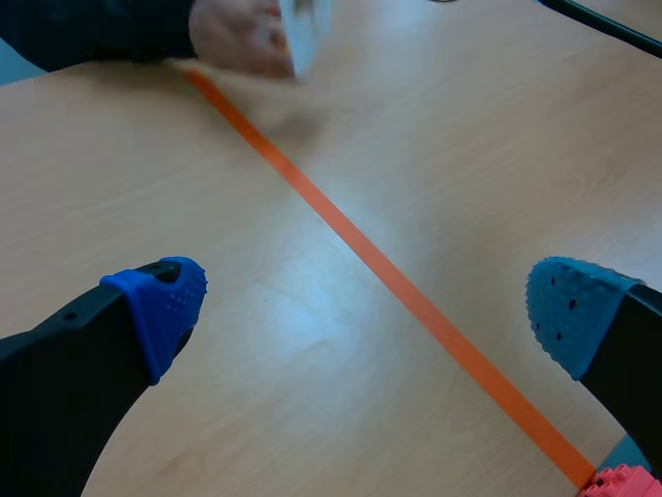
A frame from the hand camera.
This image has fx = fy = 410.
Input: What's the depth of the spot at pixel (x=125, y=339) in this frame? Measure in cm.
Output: 8.3 cm
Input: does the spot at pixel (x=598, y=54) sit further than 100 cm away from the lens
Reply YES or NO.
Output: NO
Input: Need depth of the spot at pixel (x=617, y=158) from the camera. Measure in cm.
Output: 43.6 cm
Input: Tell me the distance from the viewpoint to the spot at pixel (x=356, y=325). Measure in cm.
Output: 31.9 cm
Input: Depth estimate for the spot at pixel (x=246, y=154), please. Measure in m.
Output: 0.420 m
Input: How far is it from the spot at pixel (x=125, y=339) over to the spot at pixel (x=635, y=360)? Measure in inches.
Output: 4.0 in
